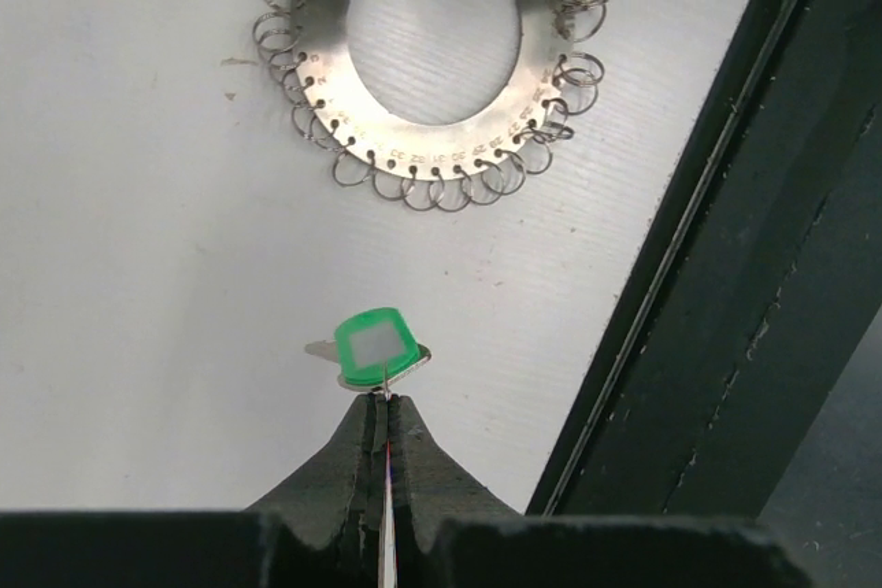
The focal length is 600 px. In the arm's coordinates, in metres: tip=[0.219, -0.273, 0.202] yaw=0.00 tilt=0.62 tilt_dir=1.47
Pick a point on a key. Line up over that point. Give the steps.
Key: at (375, 346)
Spot straight below the gripper: (370, 283)
Error right in the image ~ -0.002 m
Error up in the image ~ 0.010 m (measured parallel to the ground, though from here the point appears below the landing spot)
Image right, in the arm's axes = (cos(yaw), sin(yaw)) = (cos(0.00), sin(0.00)) = (1.000, 0.000)
Image up, in the arm's axes = (-sin(yaw), cos(yaw)) = (0.000, 1.000)
Move = error right * image right + error up * image up = -0.002 * (1.000, 0.000) + 0.010 * (0.000, 1.000) = (-0.002, 0.010) m
Goal = tip + move = (0.219, -0.273) + (-0.002, 0.010) = (0.217, -0.263) m
Distance to move = sqrt((-0.002)**2 + 0.010**2) = 0.010 m
Lined up already (within 0.02 m)? 0.010 < 0.02, so yes
